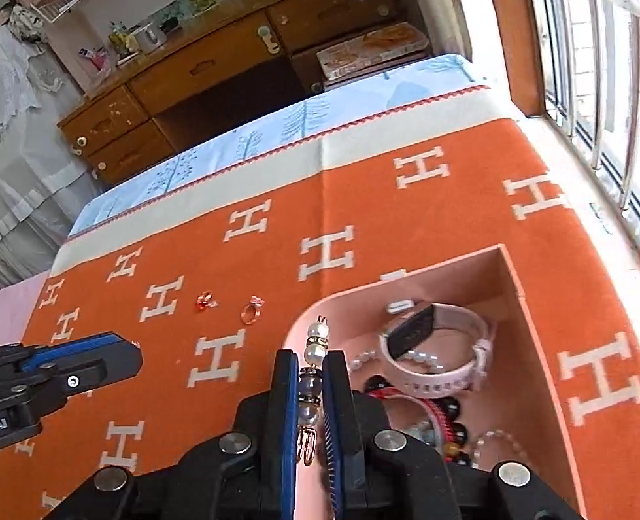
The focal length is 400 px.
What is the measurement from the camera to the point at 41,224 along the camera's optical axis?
135.7 cm

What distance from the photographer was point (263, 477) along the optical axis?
68 mm

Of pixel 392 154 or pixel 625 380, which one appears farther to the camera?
pixel 392 154

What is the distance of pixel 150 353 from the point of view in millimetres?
332

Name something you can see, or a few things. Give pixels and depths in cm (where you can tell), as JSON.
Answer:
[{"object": "pearl-and-bead pin", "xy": [313, 373]}, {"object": "wooden dresser", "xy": [223, 59], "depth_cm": 104.3}, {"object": "pink watch", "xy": [446, 347], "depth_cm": 23.1}, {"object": "pink jewelry box", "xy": [515, 351], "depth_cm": 20.7}]

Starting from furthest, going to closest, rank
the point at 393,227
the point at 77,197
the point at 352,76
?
the point at 77,197, the point at 352,76, the point at 393,227

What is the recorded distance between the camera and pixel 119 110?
1141 millimetres

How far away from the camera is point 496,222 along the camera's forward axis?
0.899 ft

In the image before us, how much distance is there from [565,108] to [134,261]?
92.2 cm

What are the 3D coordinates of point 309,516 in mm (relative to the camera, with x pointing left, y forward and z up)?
(4, 170, -127)

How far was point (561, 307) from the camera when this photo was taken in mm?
215

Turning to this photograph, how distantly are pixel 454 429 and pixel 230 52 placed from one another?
1.136 meters

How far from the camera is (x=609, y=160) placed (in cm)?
65.0

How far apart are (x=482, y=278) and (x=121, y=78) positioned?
1.268 m

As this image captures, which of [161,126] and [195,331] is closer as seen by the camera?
[195,331]

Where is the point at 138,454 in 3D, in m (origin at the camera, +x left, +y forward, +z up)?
(0.143, 0.266, -0.154)

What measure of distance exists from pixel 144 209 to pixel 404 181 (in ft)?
1.187

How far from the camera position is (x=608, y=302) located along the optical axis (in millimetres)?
201
